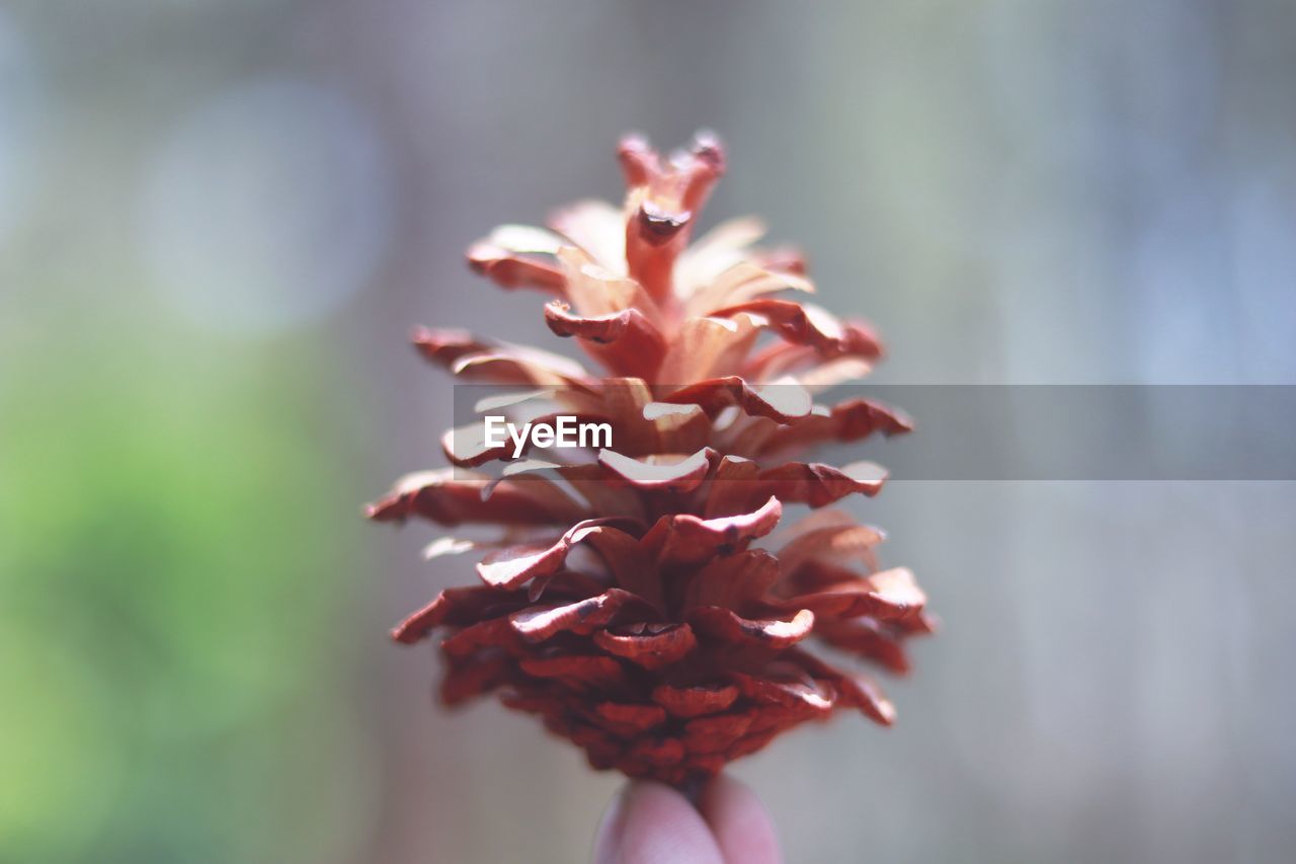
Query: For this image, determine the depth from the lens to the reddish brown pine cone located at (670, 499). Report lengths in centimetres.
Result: The camera is 14.1cm from the reddish brown pine cone located at (670, 499).
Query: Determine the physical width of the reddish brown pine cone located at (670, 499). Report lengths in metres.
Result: 0.064m or so.
